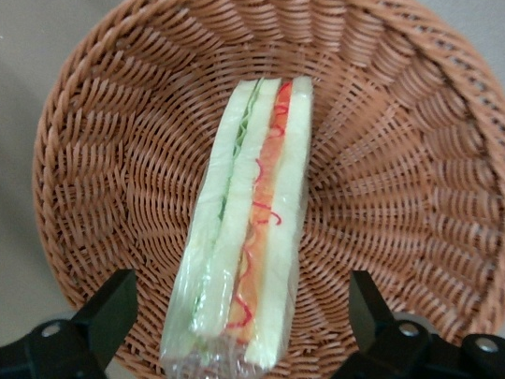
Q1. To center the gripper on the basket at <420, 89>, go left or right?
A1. Right

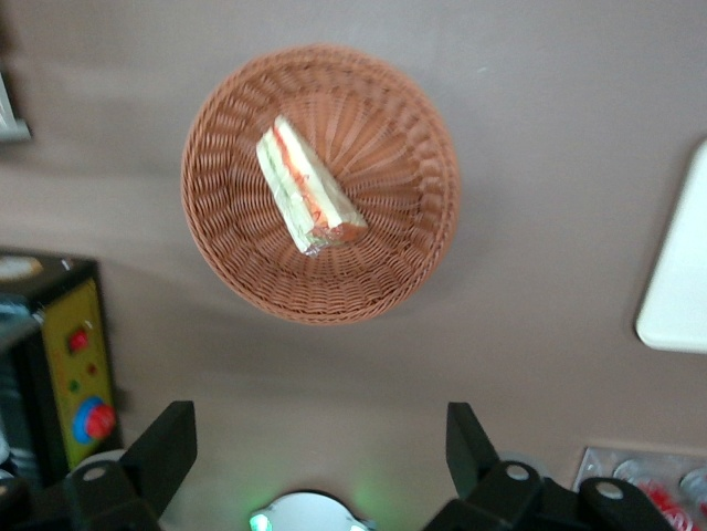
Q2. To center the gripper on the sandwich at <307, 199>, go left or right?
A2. Left

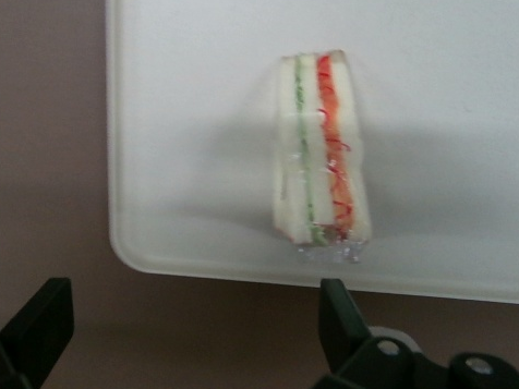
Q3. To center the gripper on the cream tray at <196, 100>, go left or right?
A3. Left

